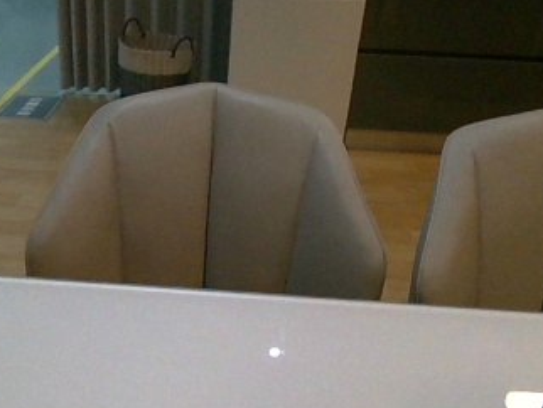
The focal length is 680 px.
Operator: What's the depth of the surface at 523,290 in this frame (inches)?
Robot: around 39.0 in
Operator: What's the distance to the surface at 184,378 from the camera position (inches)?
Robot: around 26.0 in
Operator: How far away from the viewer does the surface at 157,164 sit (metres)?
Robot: around 0.910 m
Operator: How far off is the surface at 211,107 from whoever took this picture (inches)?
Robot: around 36.3 in
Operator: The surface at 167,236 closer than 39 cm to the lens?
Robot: no
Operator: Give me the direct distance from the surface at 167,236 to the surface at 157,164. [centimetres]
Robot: around 10.3 cm
